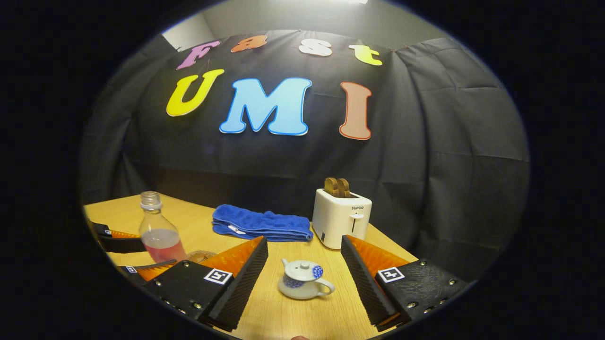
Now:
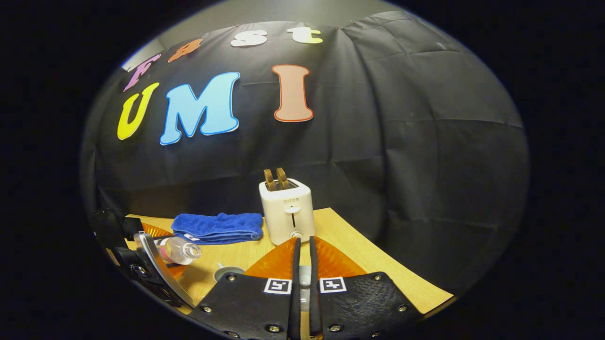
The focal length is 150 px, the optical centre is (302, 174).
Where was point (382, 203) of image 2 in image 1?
[415, 224]
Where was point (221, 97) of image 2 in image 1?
[293, 100]
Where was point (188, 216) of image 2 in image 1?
[232, 208]
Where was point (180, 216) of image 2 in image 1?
[223, 207]
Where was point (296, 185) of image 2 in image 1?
[355, 196]
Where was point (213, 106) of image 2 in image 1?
[284, 107]
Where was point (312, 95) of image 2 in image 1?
[371, 116]
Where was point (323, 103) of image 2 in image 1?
[379, 125]
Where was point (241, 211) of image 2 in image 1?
[288, 212]
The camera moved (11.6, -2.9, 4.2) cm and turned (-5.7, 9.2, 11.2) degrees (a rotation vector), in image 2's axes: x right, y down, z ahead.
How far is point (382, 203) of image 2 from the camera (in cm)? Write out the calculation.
In image 1: (415, 224)
Lens distortion: too large to triangulate
Depth ≈ 50.4 cm
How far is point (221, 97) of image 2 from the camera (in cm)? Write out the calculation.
In image 1: (293, 100)
Lens distortion: too large to triangulate
Depth ≈ 43.8 cm
